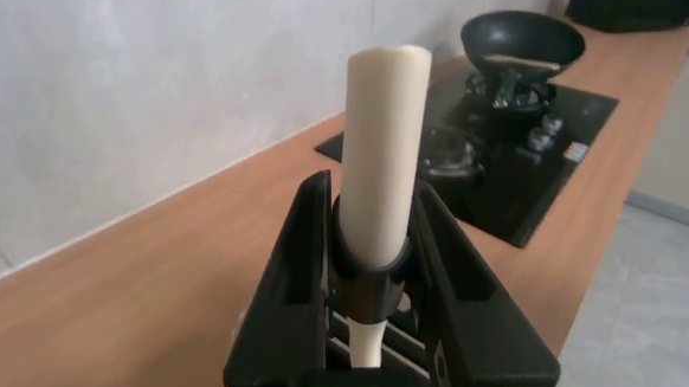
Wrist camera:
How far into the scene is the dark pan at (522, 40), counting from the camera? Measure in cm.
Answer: 95.8 cm.
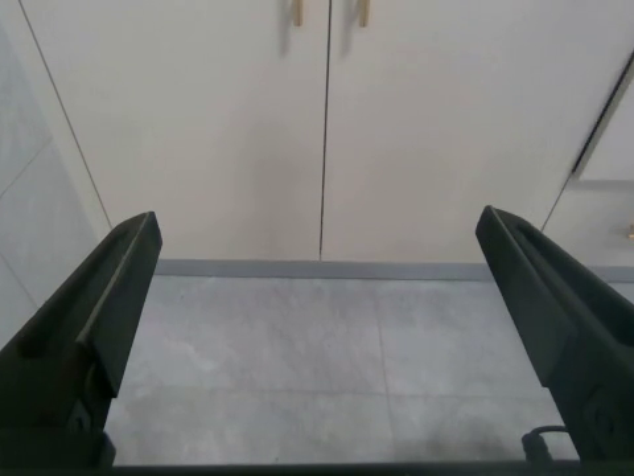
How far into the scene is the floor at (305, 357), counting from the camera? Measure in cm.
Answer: 84.0 cm.
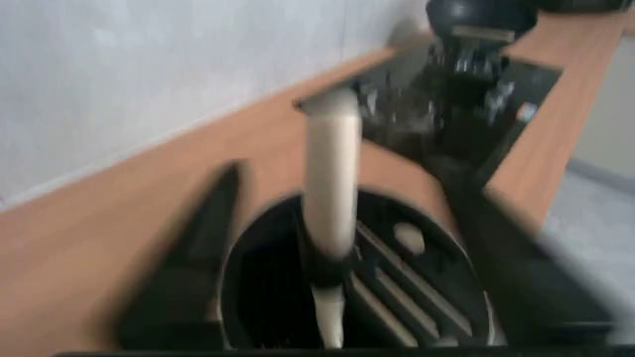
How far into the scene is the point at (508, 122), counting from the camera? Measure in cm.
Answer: 63.3 cm.
